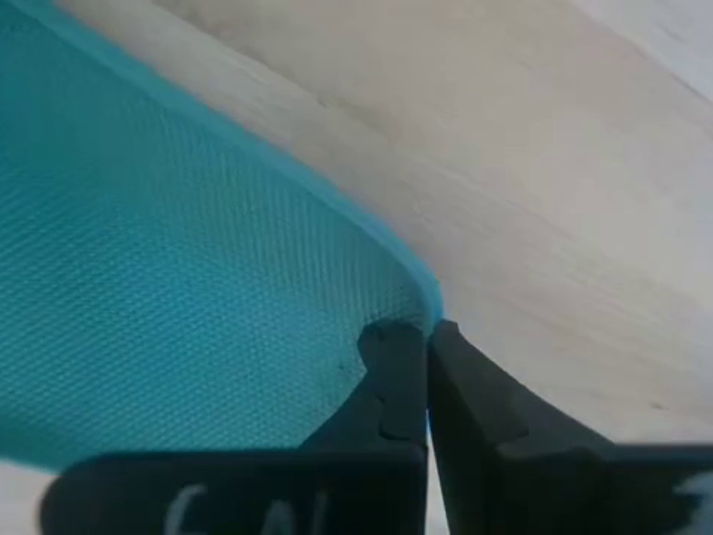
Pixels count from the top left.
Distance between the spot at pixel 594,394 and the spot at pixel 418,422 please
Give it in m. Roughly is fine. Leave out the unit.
0.10
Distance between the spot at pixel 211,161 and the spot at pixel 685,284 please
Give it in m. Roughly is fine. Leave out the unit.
0.13
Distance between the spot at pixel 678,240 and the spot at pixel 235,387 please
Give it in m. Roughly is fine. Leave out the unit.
0.13
